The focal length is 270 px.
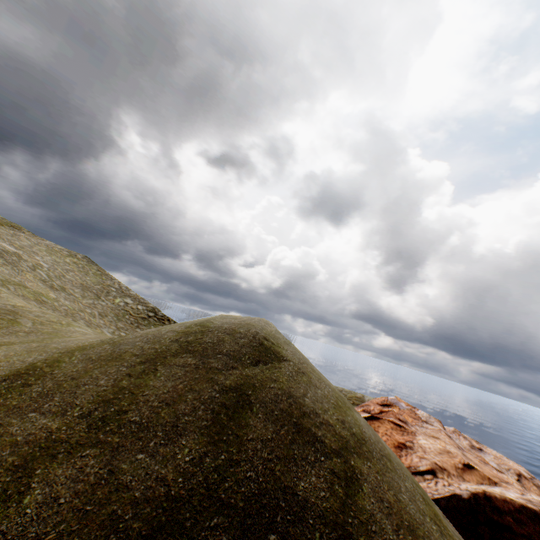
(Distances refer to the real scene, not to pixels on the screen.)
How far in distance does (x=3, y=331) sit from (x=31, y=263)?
64.0ft

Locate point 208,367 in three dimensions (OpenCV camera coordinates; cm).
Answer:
(-187, 298, 827)

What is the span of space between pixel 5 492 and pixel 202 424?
3538 mm

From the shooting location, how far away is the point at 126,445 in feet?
19.2

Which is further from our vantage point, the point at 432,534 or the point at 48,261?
the point at 48,261

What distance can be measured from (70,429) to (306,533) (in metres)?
5.44

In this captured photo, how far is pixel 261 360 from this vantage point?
9094mm

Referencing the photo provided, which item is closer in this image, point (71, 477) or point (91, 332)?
point (71, 477)

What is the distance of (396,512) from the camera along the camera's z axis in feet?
20.8

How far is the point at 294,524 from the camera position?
516cm

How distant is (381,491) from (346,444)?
1.19 m

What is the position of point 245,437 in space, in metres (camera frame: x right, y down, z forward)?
(-0.57, 3.99, 6.43)

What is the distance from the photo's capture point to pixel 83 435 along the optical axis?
596 cm

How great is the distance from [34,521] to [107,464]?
1179 millimetres

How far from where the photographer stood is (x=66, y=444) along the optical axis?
5.75 m

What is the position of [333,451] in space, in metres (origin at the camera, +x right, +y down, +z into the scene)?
(1.61, 4.59, 6.81)

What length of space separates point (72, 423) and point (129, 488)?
2289 millimetres

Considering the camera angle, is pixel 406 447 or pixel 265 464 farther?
pixel 406 447

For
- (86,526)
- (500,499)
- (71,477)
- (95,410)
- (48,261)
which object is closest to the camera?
(86,526)

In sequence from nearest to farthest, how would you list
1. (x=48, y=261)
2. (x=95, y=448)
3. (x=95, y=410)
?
1. (x=95, y=448)
2. (x=95, y=410)
3. (x=48, y=261)

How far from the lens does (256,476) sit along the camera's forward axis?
5699mm

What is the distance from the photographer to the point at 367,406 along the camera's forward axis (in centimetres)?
2561

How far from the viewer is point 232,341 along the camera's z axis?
9.59 m
